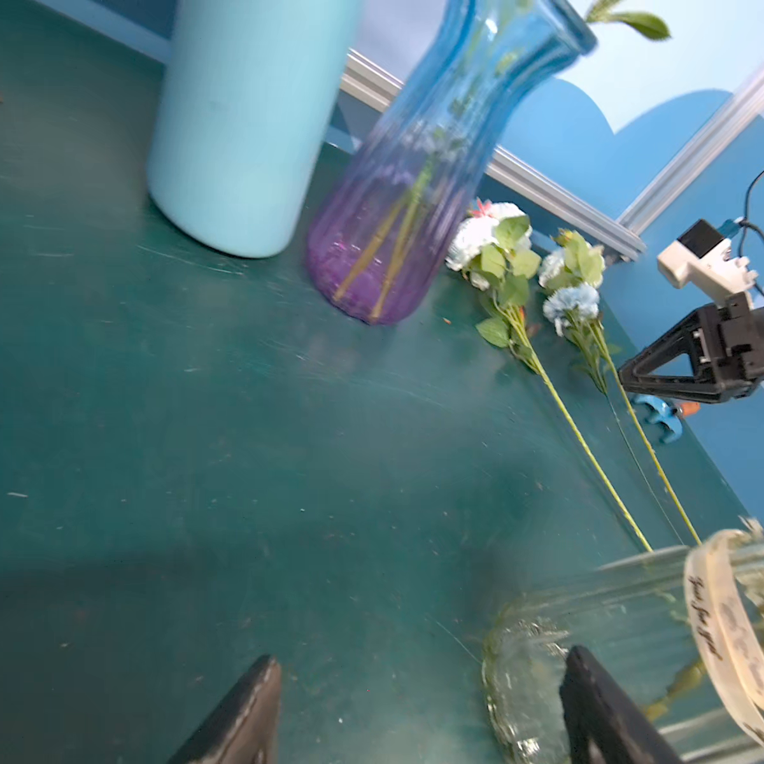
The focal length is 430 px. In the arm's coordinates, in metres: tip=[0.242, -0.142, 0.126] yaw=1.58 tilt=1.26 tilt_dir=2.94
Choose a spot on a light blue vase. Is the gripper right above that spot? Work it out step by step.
Light blue vase: at (259, 54)
Spot straight below the gripper: (263, 722)
Gap right in the image ≈ -0.098 m
Gap up in the image ≈ 0.243 m
Image right, in the arm's axes = (cos(yaw), sin(yaw)) = (cos(1.58), sin(1.58)) = (-0.009, 1.000)
Image up, in the arm's axes = (-sin(yaw), cos(yaw)) = (-1.000, -0.009)
Move = gap right × image right + gap up × image up = -0.098 × (-0.009, 1.000) + 0.243 × (-1.000, -0.009) = (-0.242, -0.100) m
New position = tip + move = (0.242, -0.142) + (-0.242, -0.100) = (0.000, -0.242) m
Distance to move = √((-0.242)² + (-0.100)²) = 0.262 m
Lined up (within 0.02 m)? 0.262 ≥ 0.02, so no
